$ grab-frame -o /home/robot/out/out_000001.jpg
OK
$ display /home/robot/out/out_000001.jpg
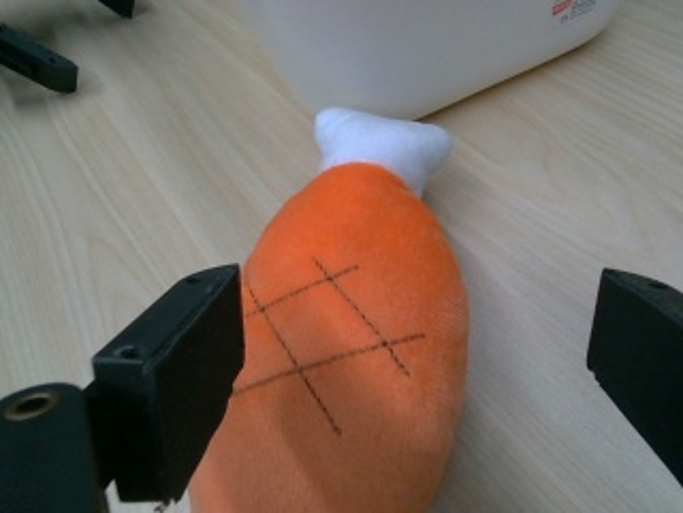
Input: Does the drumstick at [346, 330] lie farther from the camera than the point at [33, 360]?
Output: no
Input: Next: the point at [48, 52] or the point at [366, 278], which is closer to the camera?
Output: the point at [366, 278]
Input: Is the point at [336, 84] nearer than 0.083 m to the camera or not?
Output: no
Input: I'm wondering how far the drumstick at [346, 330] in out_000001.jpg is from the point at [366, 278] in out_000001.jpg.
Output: ~0.016 m
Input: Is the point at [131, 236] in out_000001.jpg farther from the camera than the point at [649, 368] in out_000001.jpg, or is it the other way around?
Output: the point at [131, 236] in out_000001.jpg
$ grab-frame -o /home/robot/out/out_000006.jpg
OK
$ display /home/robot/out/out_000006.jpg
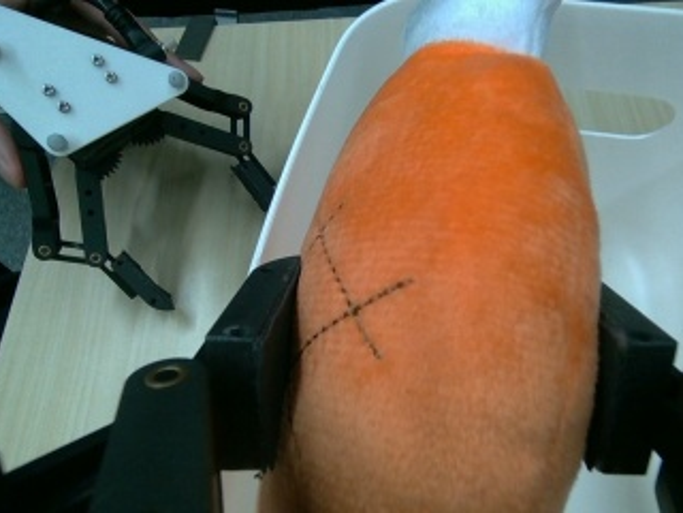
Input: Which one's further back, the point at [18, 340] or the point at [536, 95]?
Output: the point at [18, 340]
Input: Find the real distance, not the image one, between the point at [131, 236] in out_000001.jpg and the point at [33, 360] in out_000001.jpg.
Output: ~0.063 m
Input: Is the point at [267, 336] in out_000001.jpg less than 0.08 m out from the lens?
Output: no
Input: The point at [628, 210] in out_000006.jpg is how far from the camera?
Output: ~0.247 m
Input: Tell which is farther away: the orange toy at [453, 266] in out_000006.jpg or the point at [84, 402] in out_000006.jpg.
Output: the point at [84, 402] in out_000006.jpg
